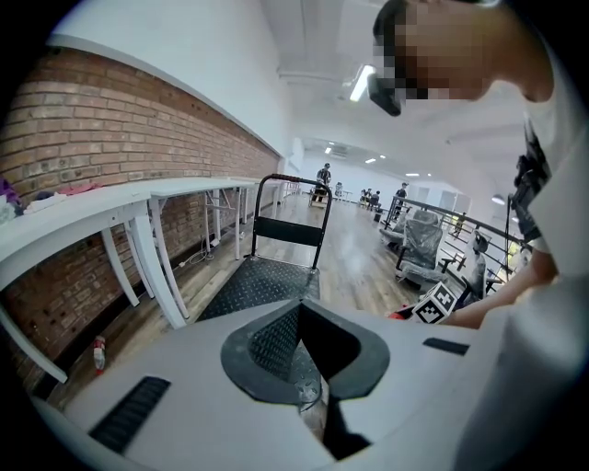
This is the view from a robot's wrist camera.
**The surface at (350, 224) and the surface at (412, 222): which one is nearer to the camera? Answer in a sentence.**
Pretty sure it's the surface at (412, 222).

**The surface at (407, 153) and the surface at (339, 178): which one is nearer to the camera? Answer in a sentence.**
Pretty sure it's the surface at (407, 153).

**The surface at (180, 265) and the surface at (417, 203): which one is nearer to the camera? Answer in a sentence.**
Pretty sure it's the surface at (180, 265).

**Let me know the depth of the surface at (341, 249). Round it. Tell me briefly.**
Somewhere near 191 cm.

**What is the distance between the surface at (339, 178) and the surface at (417, 203), measured point to point? Round it. Answer in a sentence.**
I'd say 273 cm.

